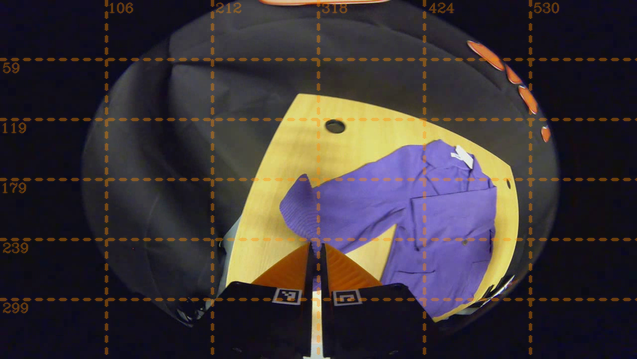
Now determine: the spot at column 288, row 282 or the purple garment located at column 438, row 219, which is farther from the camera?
The purple garment located at column 438, row 219.
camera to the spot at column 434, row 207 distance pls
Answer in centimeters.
About 29.6 cm.
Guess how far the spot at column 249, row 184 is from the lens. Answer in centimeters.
About 90.2 cm.
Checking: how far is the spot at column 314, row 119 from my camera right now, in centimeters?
About 42.0 cm.
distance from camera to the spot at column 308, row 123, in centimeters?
About 41.3 cm.
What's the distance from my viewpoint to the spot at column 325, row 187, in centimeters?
About 32.0 cm.
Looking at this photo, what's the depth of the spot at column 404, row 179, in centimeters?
About 33.1 cm.
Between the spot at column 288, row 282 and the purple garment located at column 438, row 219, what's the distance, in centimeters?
About 36.2 cm.
